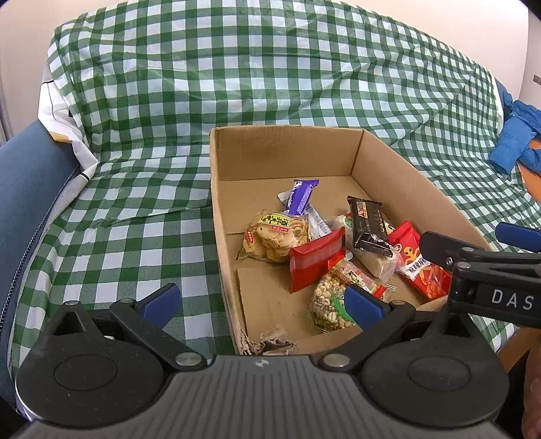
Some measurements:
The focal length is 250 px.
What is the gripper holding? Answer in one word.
Nothing
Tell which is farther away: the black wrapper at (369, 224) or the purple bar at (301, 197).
purple bar
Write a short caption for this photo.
Open box of packaged items on checked cloth
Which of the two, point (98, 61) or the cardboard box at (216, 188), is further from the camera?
point (98, 61)
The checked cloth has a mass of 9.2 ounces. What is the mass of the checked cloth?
The checked cloth has a mass of 9.2 ounces.
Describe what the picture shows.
A black gripper with blue-tipped fingers is in front of an open container with colorful packaged items inside, set on a green and white checked cloth.
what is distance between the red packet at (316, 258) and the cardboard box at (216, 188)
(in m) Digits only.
0.127
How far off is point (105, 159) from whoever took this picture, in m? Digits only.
0.527
